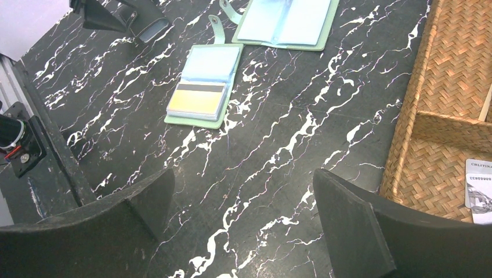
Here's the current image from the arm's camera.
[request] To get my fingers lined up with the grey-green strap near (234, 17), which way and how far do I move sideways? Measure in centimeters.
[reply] I'd say 1.4 cm to the left.
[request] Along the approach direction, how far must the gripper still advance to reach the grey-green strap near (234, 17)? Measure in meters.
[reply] Approx. 0.386 m.
